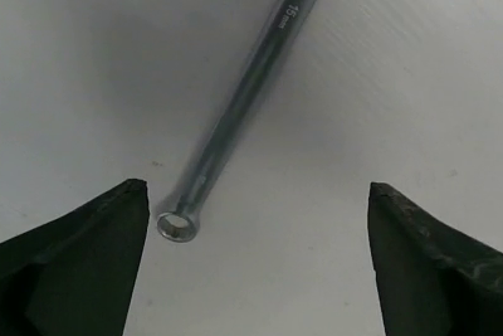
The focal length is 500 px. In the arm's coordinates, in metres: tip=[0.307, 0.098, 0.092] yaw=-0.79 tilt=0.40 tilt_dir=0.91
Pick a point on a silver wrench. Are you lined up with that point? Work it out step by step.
Silver wrench: at (264, 61)
Spot straight below the gripper: (272, 88)
Error right in the picture: about -0.004 m
Error up in the picture: about 0.013 m
Picture right, in the arm's axes = (cos(yaw), sin(yaw)) = (cos(-0.79), sin(-0.79)) = (0.704, -0.710)
Picture up, in the arm's axes = (-sin(yaw), cos(yaw)) = (0.710, 0.704)
Move = error right * picture right + error up * picture up = -0.004 * (0.704, -0.710) + 0.013 * (0.710, 0.704) = (0.006, 0.012) m
New position = tip + move = (0.307, 0.098) + (0.006, 0.012) = (0.313, 0.110) m
Length of the move = sqrt(0.006^2 + 0.012^2) = 0.013 m
Lined up (within 0.02 m)? 0.013 < 0.02, so yes
